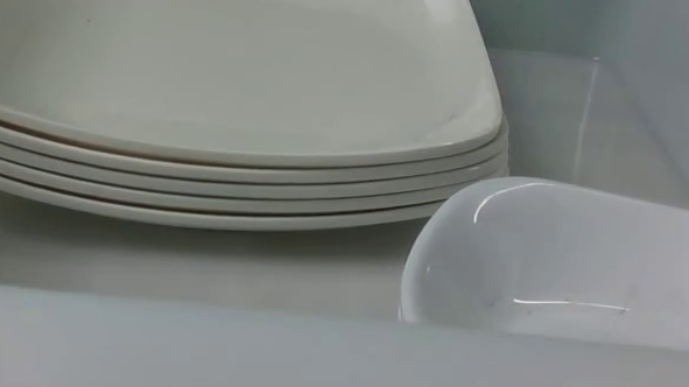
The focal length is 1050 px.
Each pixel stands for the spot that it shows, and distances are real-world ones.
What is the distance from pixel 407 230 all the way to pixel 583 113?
0.172 meters

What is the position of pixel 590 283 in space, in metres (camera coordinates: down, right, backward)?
(0.028, 0.075, -0.338)

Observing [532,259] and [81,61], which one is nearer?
[532,259]

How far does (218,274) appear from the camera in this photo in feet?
1.328

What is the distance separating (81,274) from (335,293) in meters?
0.098

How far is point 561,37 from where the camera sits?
63.0 cm

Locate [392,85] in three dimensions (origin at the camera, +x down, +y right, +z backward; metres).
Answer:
(-0.049, 0.021, -0.489)

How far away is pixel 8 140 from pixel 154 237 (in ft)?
0.244

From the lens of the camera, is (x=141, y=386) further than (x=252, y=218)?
No

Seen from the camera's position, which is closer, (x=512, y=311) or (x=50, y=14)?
(x=512, y=311)

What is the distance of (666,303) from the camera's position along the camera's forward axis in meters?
0.335

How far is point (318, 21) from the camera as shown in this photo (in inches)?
21.46

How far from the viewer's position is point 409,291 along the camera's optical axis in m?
0.294

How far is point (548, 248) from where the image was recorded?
337mm

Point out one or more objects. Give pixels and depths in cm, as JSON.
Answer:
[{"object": "white tub", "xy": [27, 363], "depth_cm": 13.7}]

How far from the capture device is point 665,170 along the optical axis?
0.524 m

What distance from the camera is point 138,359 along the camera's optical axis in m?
0.139
